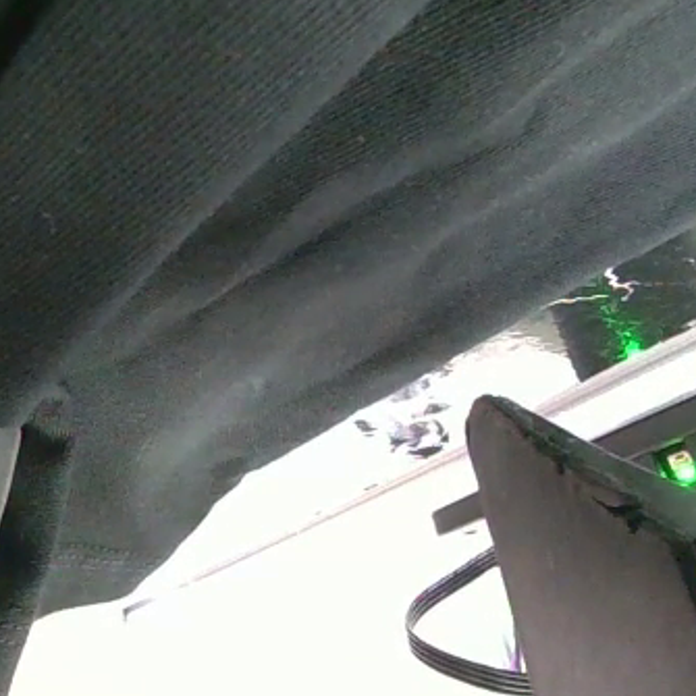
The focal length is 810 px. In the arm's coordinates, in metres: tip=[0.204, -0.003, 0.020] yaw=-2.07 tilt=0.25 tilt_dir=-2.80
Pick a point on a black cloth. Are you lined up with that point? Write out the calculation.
Black cloth: at (183, 117)
Going straight down, the gripper lands at: (231, 372)
Offset right in the image ≈ -0.005 m
Offset up in the image ≈ 0.069 m
Image right, in the arm's axes = (cos(yaw), sin(yaw)) = (cos(-2.07), sin(-2.07)) = (-0.479, -0.878)
Image up, in the arm's axes = (-sin(yaw), cos(yaw)) = (0.878, -0.479)
Move = offset right × image right + offset up × image up = -0.005 × (-0.479, -0.878) + 0.069 × (0.878, -0.479) = (0.063, -0.029) m
New position = tip + move = (0.204, -0.003) + (0.063, -0.029) = (0.267, -0.032) m
Distance to move = √(0.063² + (-0.029)²) = 0.069 m
Lined up (within 0.02 m)? 0.069 ≥ 0.02, so no
